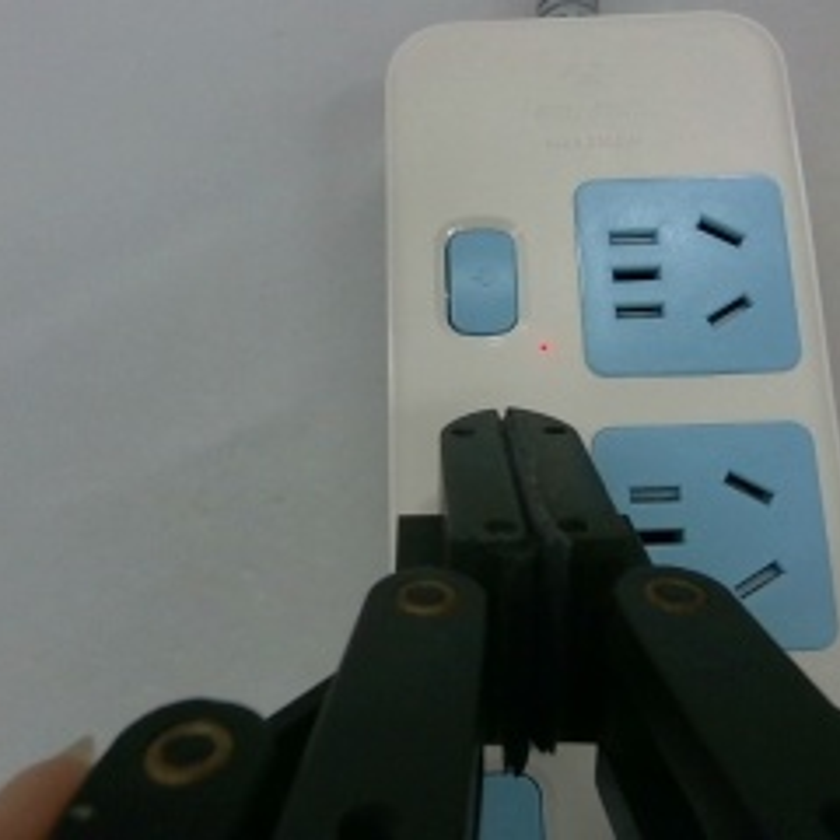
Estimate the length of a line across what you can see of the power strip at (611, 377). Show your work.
True span ≈ 7.0 cm
Edge pixels: (395, 403), (822, 353)
Apparent span = √((822 − 395)² + (403 − 353)²) = 430 px
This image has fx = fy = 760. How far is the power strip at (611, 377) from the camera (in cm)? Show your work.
Depth = focal length × true span / apparent span = 760 × 7.0 / 430 = 12.4 cm
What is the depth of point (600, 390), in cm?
12.4
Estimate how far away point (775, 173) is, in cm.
13.0
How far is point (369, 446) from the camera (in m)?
0.151
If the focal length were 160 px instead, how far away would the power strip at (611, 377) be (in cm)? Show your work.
Depth = focal length × true span / apparent span = 160 × 7.0 / 430 = 2.6 cm
